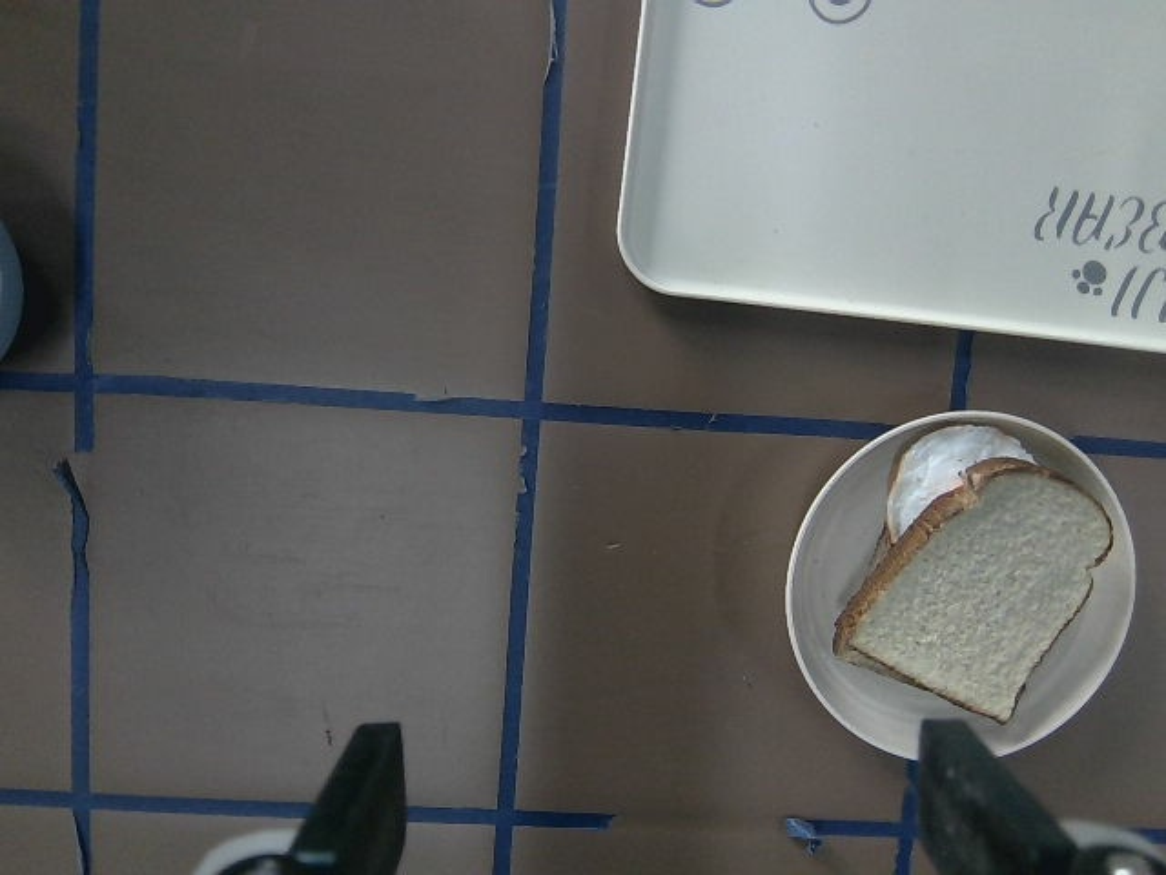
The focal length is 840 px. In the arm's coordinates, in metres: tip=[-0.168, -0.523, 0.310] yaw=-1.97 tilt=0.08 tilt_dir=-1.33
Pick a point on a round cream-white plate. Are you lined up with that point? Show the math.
Round cream-white plate: at (880, 710)
Spot straight below the gripper: (580, 507)
Gap right in the image ≈ 0.170 m
Gap up in the image ≈ -0.123 m
Image right, in the arm's axes = (cos(yaw), sin(yaw)) = (cos(-1.97), sin(-1.97)) = (-0.389, -0.921)
Image up, in the arm's axes = (-sin(yaw), cos(yaw)) = (0.921, -0.389)
Move = gap right * image right + gap up * image up = 0.170 * (-0.389, -0.921) + (-0.123) * (0.921, -0.389) = (-0.179, -0.109) m
Target = tip + move = (-0.168, -0.523) + (-0.179, -0.109) = (-0.347, -0.632) m
Length of the move = sqrt((-0.179)^2 + (-0.109)^2) = 0.210 m
Lined up (within 0.02 m)? 0.210 >= 0.02, so no
